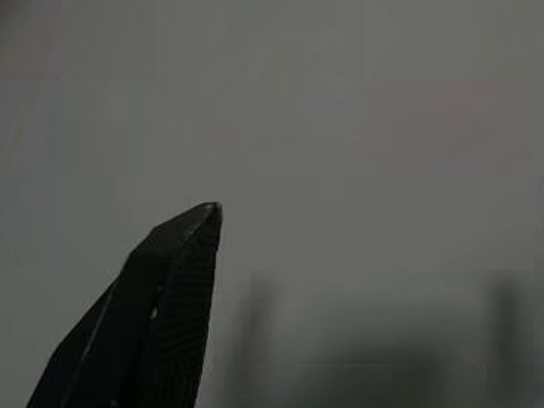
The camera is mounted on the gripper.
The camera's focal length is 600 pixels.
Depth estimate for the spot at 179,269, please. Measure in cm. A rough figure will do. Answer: 9 cm
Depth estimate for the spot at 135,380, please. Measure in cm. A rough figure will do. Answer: 7 cm
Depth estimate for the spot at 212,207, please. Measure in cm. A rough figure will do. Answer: 11 cm
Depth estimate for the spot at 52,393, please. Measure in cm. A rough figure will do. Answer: 7 cm
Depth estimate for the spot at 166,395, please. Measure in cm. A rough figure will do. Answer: 8 cm
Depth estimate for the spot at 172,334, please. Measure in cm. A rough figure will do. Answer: 8 cm
